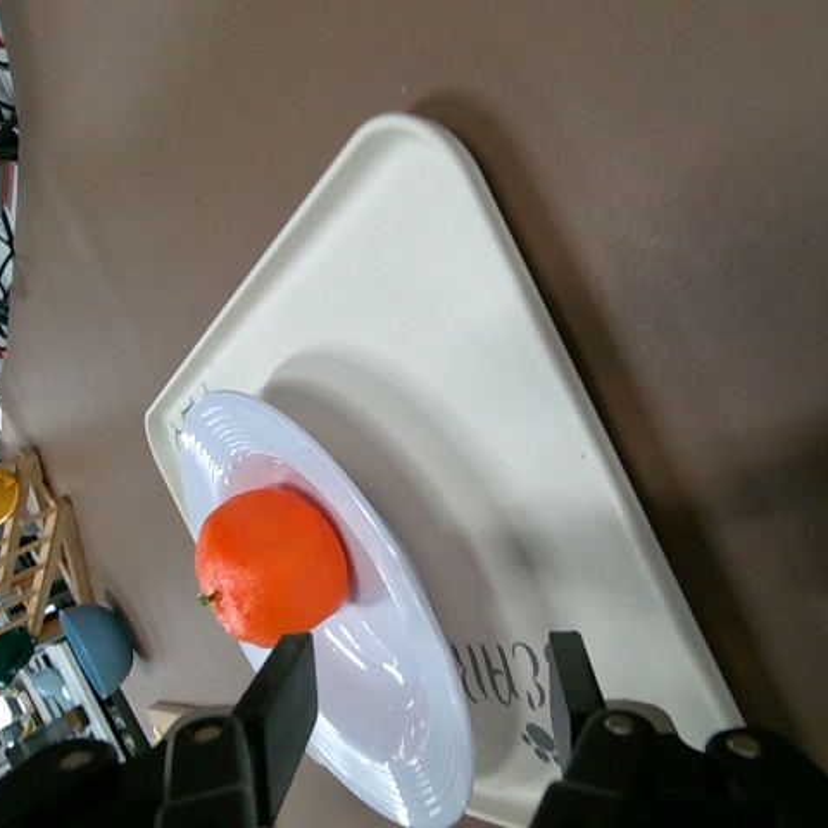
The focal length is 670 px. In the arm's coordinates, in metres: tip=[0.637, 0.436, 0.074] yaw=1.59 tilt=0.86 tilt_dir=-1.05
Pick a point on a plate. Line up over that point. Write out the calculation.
Plate: at (392, 732)
Spot straight below the gripper: (594, 536)
Offset right in the picture: about -0.082 m
Offset up in the picture: about -0.145 m
Picture right, in the arm's axes = (cos(yaw), sin(yaw)) = (cos(1.59), sin(1.59)) = (-0.019, 1.000)
Picture up, in the arm's axes = (-sin(yaw), cos(yaw)) = (-1.000, -0.019)
Move = offset right * picture right + offset up * picture up = -0.082 * (-0.019, 1.000) + (-0.145) * (-1.000, -0.019) = (0.147, -0.079) m
New position = tip + move = (0.637, 0.436) + (0.147, -0.079) = (0.784, 0.357) m
Distance to move = sqrt(0.147^2 + (-0.079)^2) = 0.167 m
Lined up before moving (within 0.02 m)? 0.167 >= 0.02, so no
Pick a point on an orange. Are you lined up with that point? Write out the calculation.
Orange: at (269, 552)
Spot straight below the gripper: (594, 536)
Offset right in the picture: about -0.126 m
Offset up in the picture: about -0.051 m
Picture right, in the arm's axes = (cos(yaw), sin(yaw)) = (cos(1.59), sin(1.59)) = (-0.019, 1.000)
Picture up, in the arm's axes = (-sin(yaw), cos(yaw)) = (-1.000, -0.019)
Move = offset right * picture right + offset up * picture up = -0.126 * (-0.019, 1.000) + (-0.051) * (-1.000, -0.019) = (0.053, -0.125) m
New position = tip + move = (0.637, 0.436) + (0.053, -0.125) = (0.690, 0.311) m
Distance to move = sqrt(0.053^2 + (-0.125)^2) = 0.136 m
Lined up (within 0.02 m)? 0.136 >= 0.02, so no
